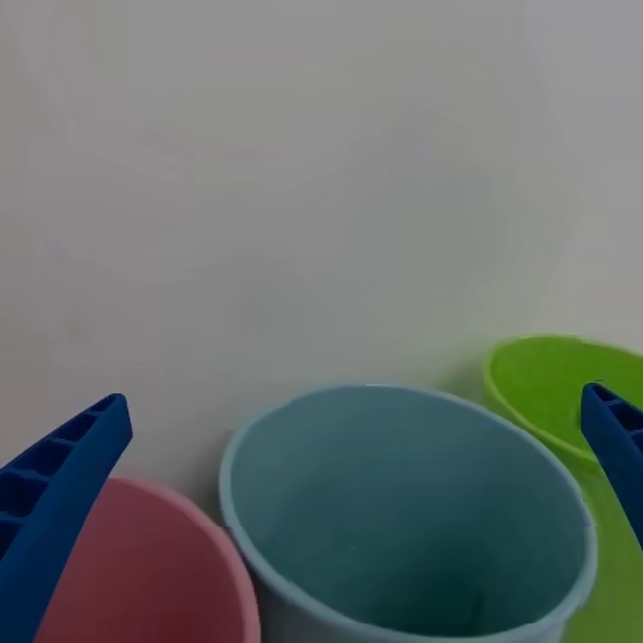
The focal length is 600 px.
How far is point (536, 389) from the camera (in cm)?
43.3
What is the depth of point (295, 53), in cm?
27.4
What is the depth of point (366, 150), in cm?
31.3
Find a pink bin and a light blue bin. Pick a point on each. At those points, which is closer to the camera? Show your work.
Pink bin: pixel (136, 615), depth ≈ 24.1 cm
Light blue bin: pixel (409, 537), depth ≈ 34.3 cm
Depths: 24.1 < 34.3
Closer: pink bin
